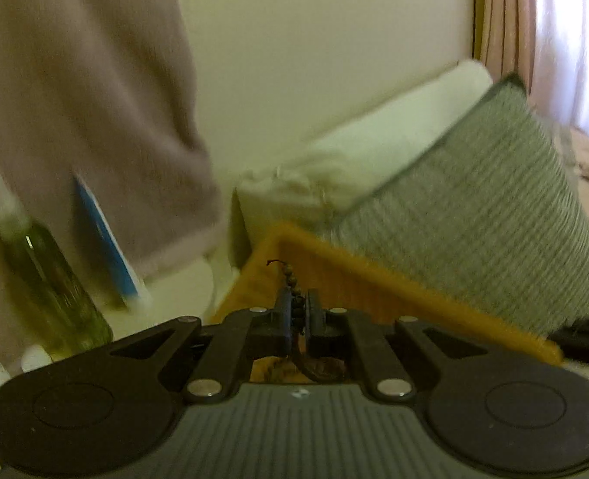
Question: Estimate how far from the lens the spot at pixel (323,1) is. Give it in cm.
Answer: 42.7 cm

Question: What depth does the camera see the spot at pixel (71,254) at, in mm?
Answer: 229 mm

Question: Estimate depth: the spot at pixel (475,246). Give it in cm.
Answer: 30.5 cm

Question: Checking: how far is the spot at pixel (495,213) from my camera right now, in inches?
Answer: 11.9 in

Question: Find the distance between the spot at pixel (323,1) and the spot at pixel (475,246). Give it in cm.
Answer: 44.2 cm

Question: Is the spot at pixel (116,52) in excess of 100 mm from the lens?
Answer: yes

